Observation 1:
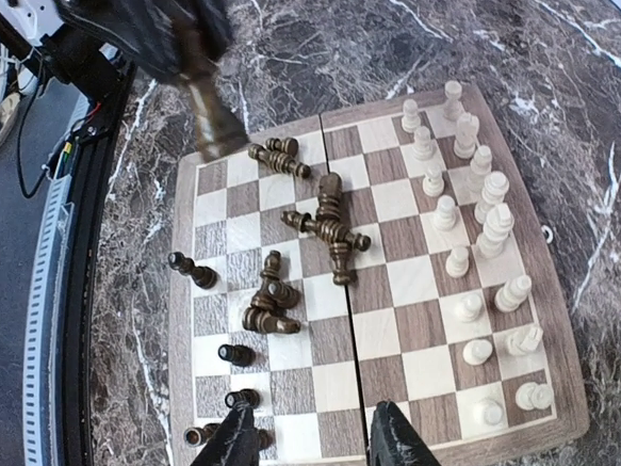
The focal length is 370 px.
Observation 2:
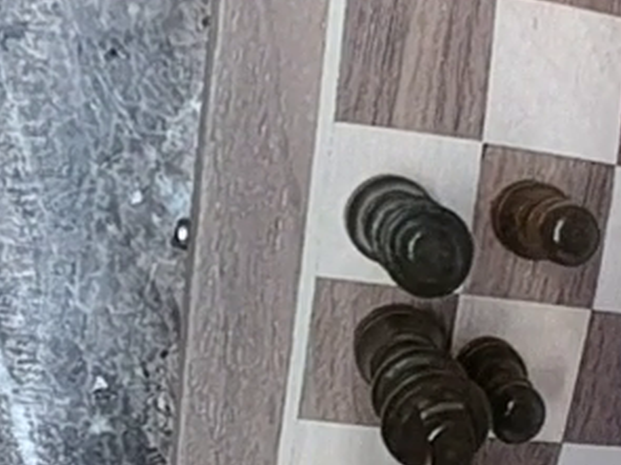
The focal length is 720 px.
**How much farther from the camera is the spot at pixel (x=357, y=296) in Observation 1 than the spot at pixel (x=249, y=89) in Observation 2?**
10 centimeters

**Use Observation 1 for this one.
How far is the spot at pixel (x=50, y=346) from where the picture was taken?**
About 32 centimeters

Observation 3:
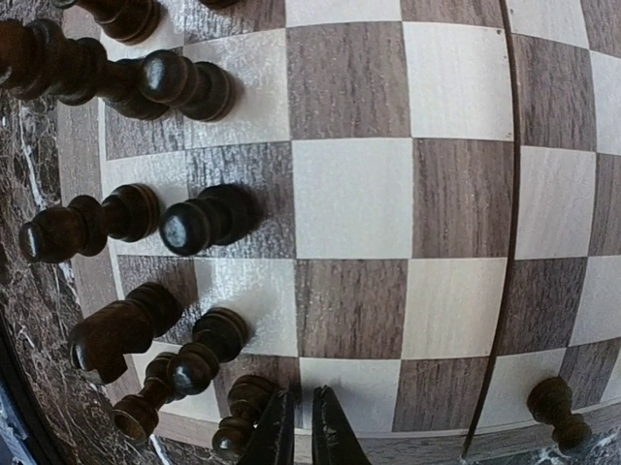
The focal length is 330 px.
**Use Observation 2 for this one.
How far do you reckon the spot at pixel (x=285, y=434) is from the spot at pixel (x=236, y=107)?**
About 7 centimeters

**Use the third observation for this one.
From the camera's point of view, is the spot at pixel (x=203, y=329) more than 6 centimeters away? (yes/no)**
Yes

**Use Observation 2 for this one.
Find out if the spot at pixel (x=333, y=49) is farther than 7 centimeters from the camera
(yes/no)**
Yes

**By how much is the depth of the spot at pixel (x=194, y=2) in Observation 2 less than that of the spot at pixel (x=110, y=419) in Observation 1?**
12 centimeters

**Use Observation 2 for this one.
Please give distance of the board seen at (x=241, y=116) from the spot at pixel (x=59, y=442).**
About 10 centimeters

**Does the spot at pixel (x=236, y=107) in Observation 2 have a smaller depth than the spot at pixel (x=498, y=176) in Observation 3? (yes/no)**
No

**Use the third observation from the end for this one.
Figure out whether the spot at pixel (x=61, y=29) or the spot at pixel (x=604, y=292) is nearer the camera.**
The spot at pixel (x=604, y=292)

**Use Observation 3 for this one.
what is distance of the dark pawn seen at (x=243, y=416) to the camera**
About 8 centimeters

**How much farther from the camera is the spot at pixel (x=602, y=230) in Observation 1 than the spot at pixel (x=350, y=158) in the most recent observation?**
15 centimeters

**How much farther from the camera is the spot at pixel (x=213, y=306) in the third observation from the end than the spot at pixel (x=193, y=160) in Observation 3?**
18 centimeters

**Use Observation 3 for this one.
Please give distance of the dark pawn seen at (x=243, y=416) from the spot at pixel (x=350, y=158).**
About 8 centimeters

